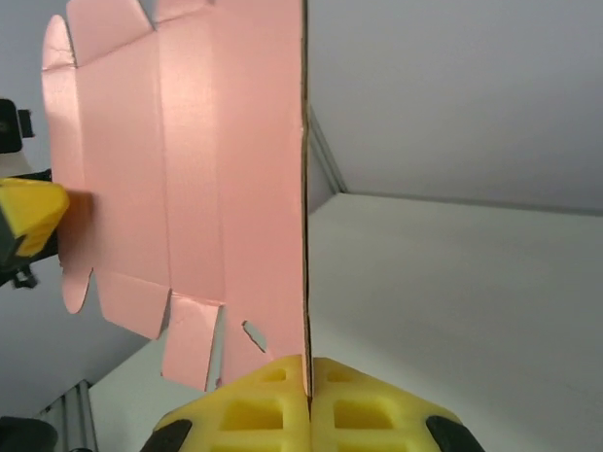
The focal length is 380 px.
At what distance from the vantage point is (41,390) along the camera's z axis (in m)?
0.698

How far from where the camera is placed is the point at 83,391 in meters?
0.704

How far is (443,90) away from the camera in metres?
0.603

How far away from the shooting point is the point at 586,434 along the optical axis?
31.5 centimetres

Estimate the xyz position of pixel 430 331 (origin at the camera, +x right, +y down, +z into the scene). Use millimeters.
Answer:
(161, 133, 474)

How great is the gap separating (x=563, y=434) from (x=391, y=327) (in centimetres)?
21.9

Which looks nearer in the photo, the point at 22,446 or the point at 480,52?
the point at 22,446

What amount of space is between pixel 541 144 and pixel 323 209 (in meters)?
0.486

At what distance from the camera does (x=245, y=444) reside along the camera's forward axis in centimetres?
5.9

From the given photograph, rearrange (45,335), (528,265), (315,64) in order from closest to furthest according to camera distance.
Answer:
(528,265), (45,335), (315,64)

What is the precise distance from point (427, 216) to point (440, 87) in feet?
0.728

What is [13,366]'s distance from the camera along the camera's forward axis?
66.8 cm

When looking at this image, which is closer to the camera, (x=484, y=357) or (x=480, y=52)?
(x=484, y=357)

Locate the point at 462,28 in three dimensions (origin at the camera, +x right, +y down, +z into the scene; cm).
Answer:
(22.4, -27.5, 52.5)

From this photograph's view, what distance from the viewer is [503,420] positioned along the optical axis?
351 mm

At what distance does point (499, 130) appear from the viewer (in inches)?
22.51

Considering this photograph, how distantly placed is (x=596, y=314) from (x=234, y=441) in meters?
0.469

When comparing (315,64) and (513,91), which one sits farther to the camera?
(315,64)

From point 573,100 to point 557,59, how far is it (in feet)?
0.180

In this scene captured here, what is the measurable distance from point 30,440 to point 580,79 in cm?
79.0

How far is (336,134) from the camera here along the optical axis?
88.0 centimetres

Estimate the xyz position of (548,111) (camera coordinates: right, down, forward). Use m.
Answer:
(0.329, -0.153, 0.503)

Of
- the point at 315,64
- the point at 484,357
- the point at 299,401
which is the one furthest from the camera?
the point at 315,64
